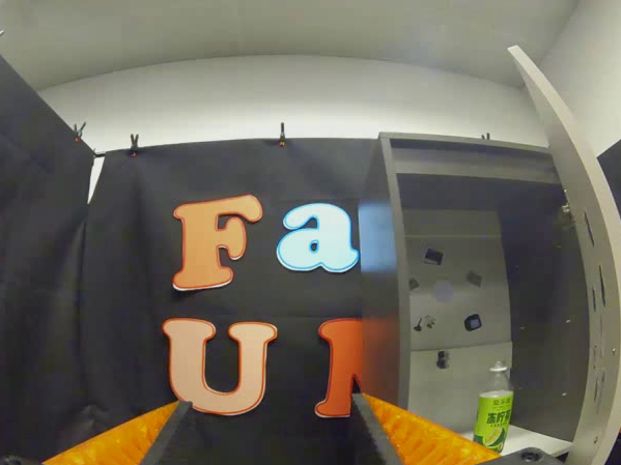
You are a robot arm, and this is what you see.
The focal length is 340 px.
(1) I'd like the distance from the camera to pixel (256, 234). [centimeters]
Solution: 99.3
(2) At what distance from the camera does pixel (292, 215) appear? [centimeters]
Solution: 102.0
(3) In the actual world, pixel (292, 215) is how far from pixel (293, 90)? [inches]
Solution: 55.3
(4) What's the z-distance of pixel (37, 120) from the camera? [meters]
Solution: 0.640
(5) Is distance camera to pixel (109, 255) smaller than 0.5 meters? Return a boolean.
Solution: False
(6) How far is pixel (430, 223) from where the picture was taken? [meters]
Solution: 0.811
